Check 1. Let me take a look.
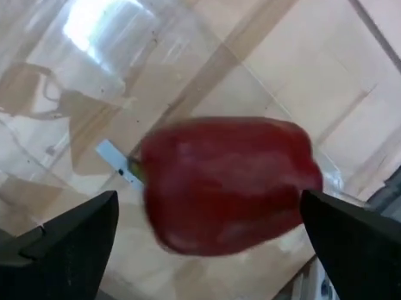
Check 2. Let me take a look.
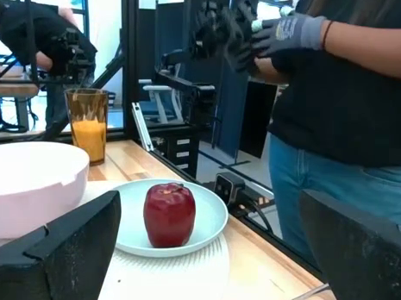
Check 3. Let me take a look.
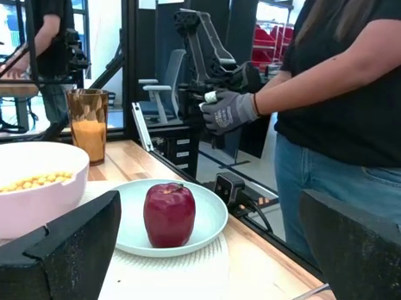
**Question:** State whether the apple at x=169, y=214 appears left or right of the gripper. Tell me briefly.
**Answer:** Pretty sure it's left.

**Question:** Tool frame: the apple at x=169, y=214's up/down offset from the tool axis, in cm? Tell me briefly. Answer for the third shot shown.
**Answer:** Offset is 12.0 centimeters down.

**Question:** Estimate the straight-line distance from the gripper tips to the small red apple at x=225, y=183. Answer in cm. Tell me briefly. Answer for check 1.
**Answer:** It measures 1.0 centimeters.

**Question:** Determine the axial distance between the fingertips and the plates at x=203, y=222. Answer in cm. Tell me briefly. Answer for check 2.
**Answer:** 26.2 centimeters in the pointing direction.

